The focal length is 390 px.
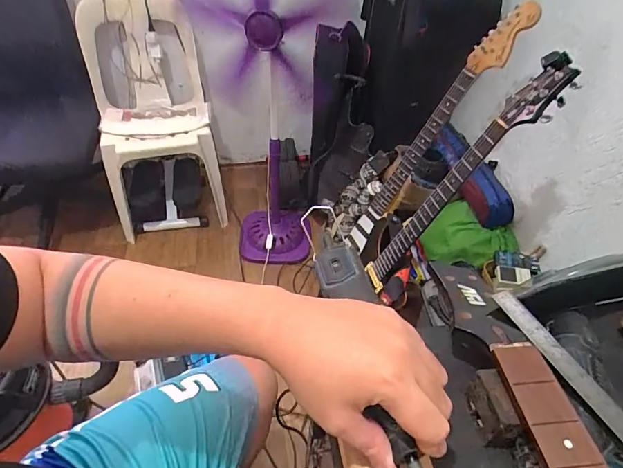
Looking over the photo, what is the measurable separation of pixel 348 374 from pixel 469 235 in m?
1.11

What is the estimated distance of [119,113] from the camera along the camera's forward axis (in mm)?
1401

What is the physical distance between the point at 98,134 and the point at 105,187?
0.645ft

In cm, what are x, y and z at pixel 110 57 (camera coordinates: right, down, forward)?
(-73.8, -65.0, 142.9)

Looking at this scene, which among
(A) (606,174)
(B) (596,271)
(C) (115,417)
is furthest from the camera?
(A) (606,174)

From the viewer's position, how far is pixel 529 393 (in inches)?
12.99

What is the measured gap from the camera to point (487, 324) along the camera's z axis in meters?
0.40

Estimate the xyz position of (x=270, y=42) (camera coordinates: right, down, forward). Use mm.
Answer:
(-109, -513, 1041)

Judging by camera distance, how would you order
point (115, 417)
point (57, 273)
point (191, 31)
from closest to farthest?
1. point (57, 273)
2. point (115, 417)
3. point (191, 31)

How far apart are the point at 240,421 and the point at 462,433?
34.8 cm

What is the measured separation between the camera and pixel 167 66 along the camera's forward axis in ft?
4.83

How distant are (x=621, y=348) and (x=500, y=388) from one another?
21.8 cm

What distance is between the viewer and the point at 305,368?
277 millimetres

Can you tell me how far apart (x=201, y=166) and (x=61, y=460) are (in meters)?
1.33

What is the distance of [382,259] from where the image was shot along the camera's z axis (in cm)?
100.7

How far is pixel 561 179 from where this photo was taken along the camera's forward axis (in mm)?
1071

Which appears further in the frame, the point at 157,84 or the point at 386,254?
the point at 157,84

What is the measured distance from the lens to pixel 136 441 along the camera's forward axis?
498 mm

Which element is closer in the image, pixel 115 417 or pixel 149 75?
pixel 115 417

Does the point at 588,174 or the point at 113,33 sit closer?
the point at 588,174

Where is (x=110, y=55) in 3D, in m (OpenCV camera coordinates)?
(-0.730, -0.650, 1.413)

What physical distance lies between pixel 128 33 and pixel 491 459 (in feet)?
5.10

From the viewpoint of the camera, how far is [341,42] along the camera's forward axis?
62.80 inches
